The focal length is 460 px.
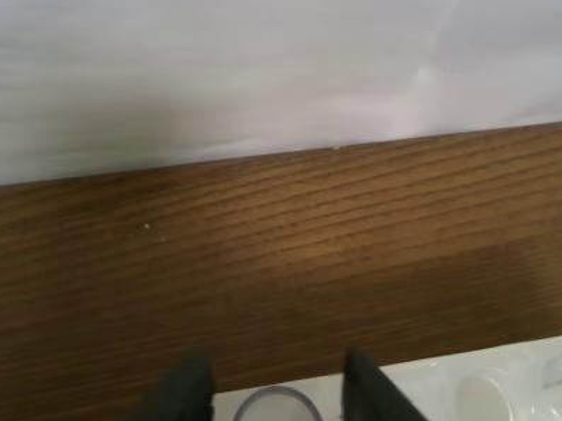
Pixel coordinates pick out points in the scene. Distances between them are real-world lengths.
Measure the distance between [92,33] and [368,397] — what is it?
0.18 metres

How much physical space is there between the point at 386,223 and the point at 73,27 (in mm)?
181

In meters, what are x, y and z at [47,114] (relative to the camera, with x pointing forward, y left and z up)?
(0.220, 0.114, 0.047)

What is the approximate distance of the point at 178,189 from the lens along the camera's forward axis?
0.26 m

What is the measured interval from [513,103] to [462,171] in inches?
2.14

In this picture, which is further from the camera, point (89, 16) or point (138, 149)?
point (138, 149)

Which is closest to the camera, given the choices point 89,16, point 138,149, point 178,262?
point 89,16

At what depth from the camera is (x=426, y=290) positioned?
9.36 inches

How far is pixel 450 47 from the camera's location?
0.23 metres

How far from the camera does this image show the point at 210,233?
24.6 centimetres

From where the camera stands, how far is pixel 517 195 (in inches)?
10.77

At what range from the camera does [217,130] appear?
0.830ft

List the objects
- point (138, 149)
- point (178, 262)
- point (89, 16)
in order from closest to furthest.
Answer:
1. point (89, 16)
2. point (178, 262)
3. point (138, 149)

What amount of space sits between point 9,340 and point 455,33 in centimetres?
26.1

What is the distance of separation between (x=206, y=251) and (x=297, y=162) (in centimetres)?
7.8

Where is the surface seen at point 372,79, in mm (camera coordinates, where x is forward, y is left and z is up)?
(242, -49, 70)

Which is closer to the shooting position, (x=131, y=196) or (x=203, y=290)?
(x=203, y=290)

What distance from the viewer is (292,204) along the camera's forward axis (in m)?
0.26

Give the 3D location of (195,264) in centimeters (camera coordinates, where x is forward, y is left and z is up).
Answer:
(23.6, 4.5, -2.8)

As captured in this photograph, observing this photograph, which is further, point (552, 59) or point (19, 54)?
point (552, 59)

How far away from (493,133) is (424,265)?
114 mm

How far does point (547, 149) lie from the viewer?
29.4 centimetres

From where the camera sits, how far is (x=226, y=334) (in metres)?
0.22
